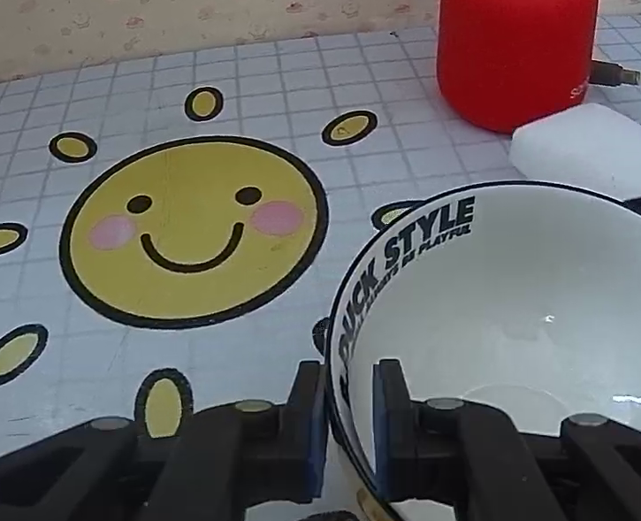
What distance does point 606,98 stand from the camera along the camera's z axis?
335 mm

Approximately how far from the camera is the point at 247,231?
10.86 inches

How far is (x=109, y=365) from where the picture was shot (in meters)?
0.231

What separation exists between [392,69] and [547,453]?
12.00 inches

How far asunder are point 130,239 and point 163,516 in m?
0.219

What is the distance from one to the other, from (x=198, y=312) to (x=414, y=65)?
0.203 m

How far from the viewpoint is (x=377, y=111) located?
335 mm

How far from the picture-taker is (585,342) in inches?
7.07

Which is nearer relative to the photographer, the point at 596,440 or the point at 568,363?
the point at 596,440

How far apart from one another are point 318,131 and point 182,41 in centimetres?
12.8

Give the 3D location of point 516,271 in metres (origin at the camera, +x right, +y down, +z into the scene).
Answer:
(0.056, 0.004, 0.182)

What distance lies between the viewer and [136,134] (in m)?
0.331

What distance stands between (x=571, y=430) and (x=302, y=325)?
15.7 cm

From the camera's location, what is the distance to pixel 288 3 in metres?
0.379

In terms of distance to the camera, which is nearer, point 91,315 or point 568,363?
point 568,363

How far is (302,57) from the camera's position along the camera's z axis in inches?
14.84

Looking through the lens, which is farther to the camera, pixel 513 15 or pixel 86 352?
pixel 513 15

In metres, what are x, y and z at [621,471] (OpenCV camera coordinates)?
(0.039, 0.028, 0.076)

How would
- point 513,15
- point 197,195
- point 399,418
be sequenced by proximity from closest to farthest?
point 399,418 → point 513,15 → point 197,195

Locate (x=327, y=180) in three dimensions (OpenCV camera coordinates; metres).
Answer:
(0.003, -0.037, 0.298)

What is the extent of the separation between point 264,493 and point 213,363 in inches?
5.19

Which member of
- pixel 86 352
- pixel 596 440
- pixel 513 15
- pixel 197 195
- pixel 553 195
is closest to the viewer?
pixel 596 440

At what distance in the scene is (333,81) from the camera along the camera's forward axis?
35.5cm
